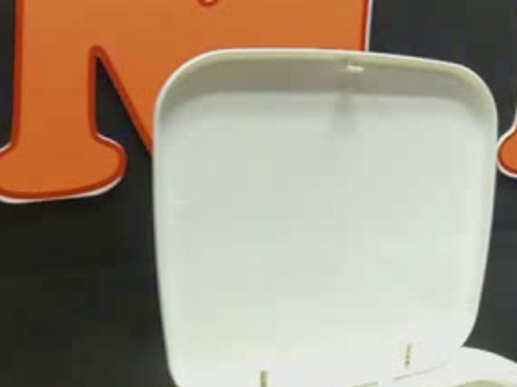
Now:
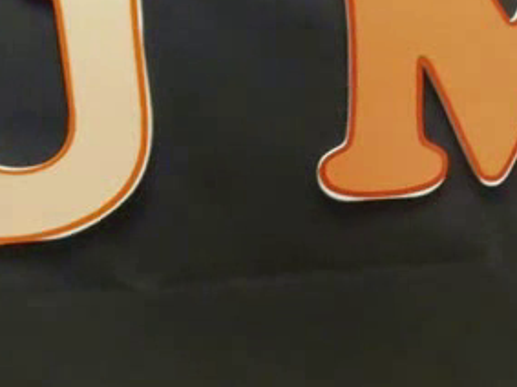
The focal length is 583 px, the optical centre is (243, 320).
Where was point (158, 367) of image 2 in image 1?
out of view
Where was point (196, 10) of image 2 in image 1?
out of view
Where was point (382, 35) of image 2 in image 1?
[52, 26]
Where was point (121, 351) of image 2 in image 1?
out of view
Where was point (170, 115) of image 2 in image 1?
out of view
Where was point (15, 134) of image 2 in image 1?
out of view
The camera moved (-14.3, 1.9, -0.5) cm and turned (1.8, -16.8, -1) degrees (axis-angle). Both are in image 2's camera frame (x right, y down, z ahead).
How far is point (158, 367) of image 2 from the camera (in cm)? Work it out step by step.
Match in image 1: out of view, so can't triangulate
Depth ≈ 56.0 cm
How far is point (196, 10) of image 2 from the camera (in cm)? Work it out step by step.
Match in image 1: out of view, so can't triangulate
Depth ≈ 41.6 cm
